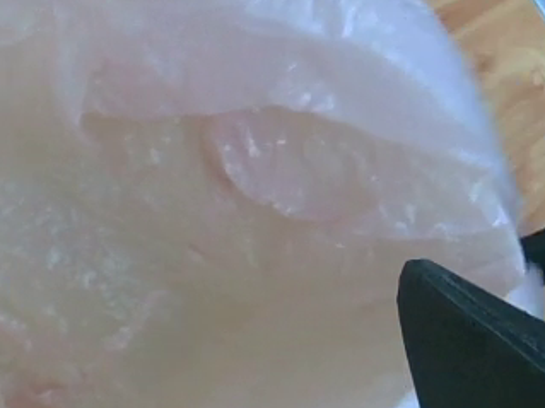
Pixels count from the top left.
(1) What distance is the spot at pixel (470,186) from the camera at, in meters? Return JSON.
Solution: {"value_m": 0.267}
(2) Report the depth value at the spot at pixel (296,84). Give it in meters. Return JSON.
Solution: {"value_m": 0.266}
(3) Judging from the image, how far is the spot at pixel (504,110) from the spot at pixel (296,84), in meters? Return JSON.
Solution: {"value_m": 0.445}
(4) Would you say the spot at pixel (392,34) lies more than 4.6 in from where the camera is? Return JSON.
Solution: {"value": true}
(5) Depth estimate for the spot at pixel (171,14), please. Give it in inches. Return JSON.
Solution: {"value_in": 9.9}
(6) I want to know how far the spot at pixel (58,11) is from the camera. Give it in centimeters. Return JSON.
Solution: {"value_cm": 24.2}
